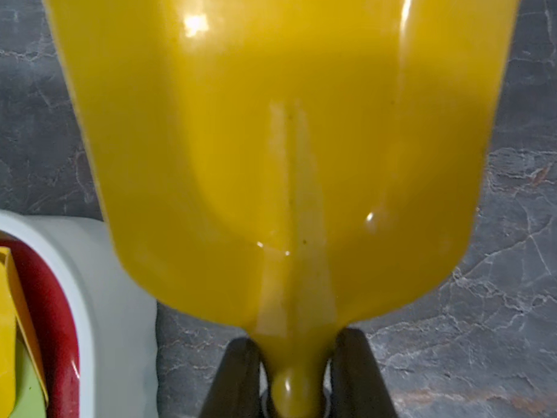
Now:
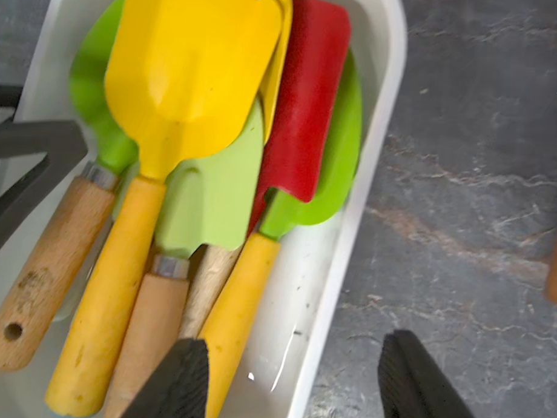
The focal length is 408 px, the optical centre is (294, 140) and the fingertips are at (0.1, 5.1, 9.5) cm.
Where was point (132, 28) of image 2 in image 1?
out of view
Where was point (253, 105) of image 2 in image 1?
[21, 364]
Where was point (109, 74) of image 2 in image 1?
out of view
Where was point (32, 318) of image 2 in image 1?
out of view
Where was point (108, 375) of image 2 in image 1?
out of view
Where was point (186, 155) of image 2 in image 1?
out of view
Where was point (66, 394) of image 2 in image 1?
out of view
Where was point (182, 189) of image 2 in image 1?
out of view
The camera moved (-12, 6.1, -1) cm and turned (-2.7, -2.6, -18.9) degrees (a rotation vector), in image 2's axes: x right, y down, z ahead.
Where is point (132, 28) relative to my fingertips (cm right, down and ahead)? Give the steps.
In image 1: out of view, so can't triangulate
Estimated depth ≈ 19.1 cm
Right of the camera ≈ -7.6 cm
Down from the camera ≈ -4.9 cm
From the fingertips = (right, down, depth) - fingertips = (-7.6, -4.9, 19.1) - (0.1, 5.1, 9.5) = (-7.7, -10.0, 9.6) cm
Is that point where the fingertips would close? no
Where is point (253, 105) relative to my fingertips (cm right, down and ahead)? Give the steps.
In image 1: (21, 364)
Lens distortion: small
Corrected for the turn = (21, 364) rotated by (2.7, 2.6, 18.9) degrees = (0, 242)
Shift in x = 0 - 253 = -253 px
Pixels from centre = 0 - 294 = -294 px
Depth = (focal length × move right - pixels from centre × move ahead) / shift = (408 × (-12) - (-294) × (-1)) / (-253) = (-4896 - 294) / (-253) = -5190 / (-253) = 20.5 cm
Right of the camera ≈ -2.0 cm
Down from the camera ≈ -1.6 cm
From the fingertips = (right, down, depth) - fingertips = (-2.0, -1.6, 20.5) - (0.1, 5.1, 9.5) = (-2.1, -6.7, 11.0) cm
Is that point where the fingertips would close? no
